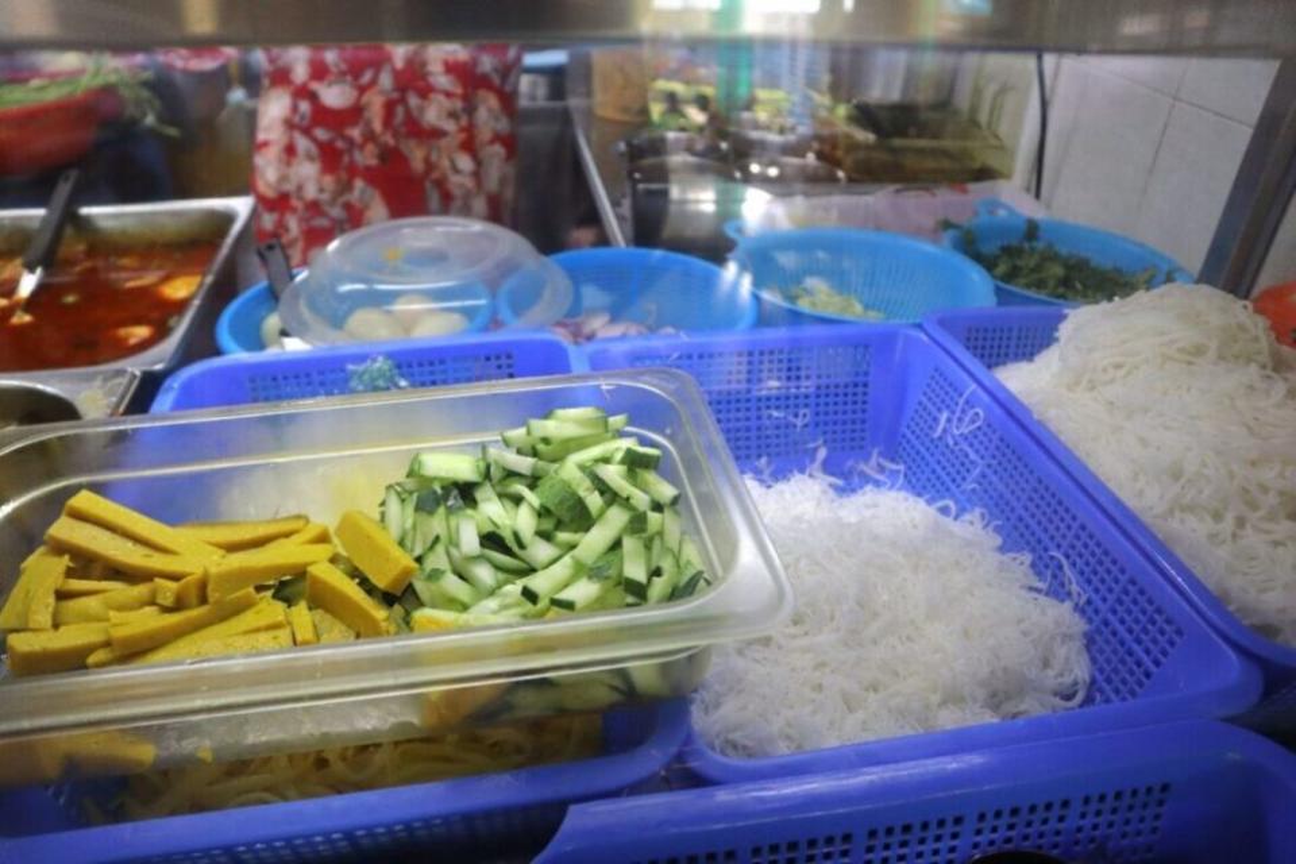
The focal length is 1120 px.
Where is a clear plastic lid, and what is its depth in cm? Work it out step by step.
Pixel: (412, 281)
Endpoints: (280, 303), (547, 259)
Size in the image = sqrt((547 - 280)^2 + (303 - 259)^2) = 271 px
True size ≈ 22.5 cm
Distance from the camera = focal length * true size / size in the image = 1120 * 22.5 / 271 = 93.0 cm
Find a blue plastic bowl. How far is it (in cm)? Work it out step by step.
Pixel: (262, 304)
Endpoints: (216, 323), (489, 315)
Size in the image = sqrt((489 - 216)^2 + (323 - 315)^2) = 273 px
True size ≈ 22.4 cm
Distance from the camera = focal length * true size / size in the image = 1120 * 22.4 / 273 = 91.9 cm
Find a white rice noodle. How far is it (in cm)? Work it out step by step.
Pixel: (888, 629)
Endpoints: (716, 651), (1075, 610)
Size in the image = sqrt((1075 - 716)^2 + (651 - 610)^2) = 361 px
True size ≈ 22.4 cm
Distance from the camera = focal length * true size / size in the image = 1120 * 22.4 / 361 = 69.5 cm
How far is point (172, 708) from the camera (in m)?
0.510
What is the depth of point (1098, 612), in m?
0.690
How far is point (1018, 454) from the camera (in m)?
0.757
